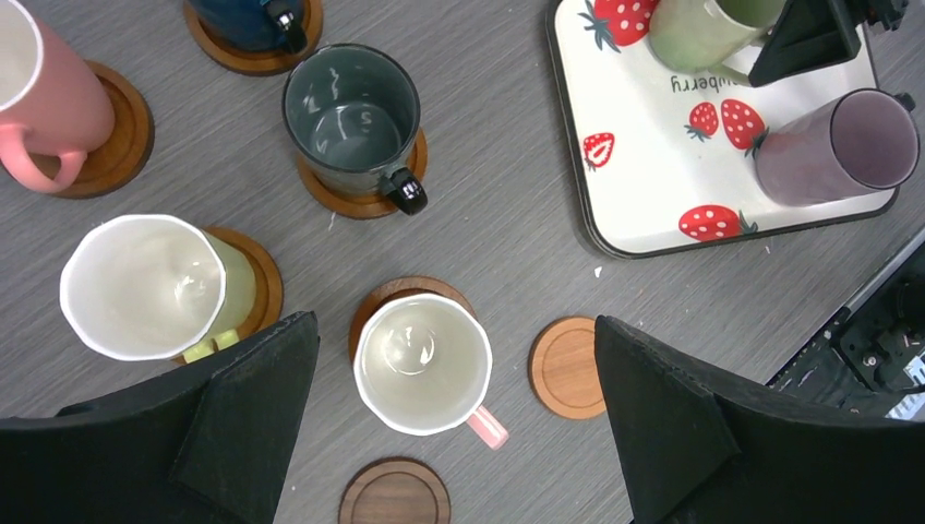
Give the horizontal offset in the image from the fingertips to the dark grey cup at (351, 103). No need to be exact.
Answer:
left by 9 centimetres
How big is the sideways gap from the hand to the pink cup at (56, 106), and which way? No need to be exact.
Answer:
left by 25 centimetres
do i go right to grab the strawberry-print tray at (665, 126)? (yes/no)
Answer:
yes
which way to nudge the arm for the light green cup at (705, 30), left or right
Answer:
right
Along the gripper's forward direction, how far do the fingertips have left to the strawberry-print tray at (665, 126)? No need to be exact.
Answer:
32 centimetres
